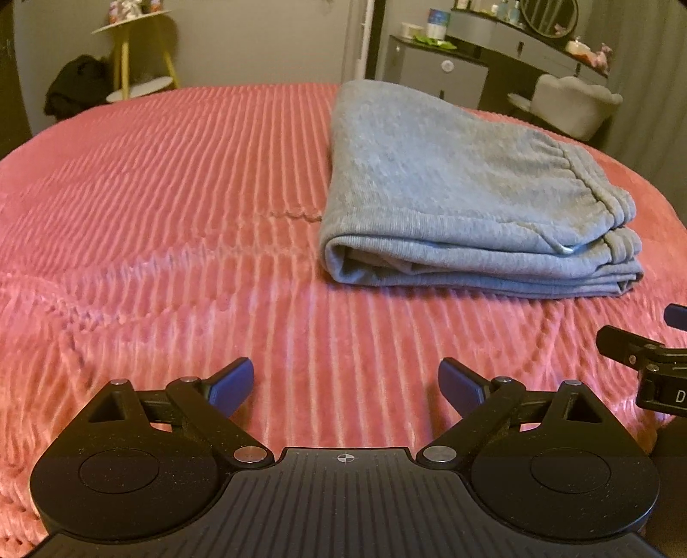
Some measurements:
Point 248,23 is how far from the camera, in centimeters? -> 119.2 centimeters.
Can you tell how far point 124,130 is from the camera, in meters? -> Roughly 0.324 meters.
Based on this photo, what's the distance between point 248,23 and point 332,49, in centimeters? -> That's roughly 48.4 centimeters.
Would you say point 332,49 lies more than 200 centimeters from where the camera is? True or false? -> false
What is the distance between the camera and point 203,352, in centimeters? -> It's about 15.4 centimeters away.
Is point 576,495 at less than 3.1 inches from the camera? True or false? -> true
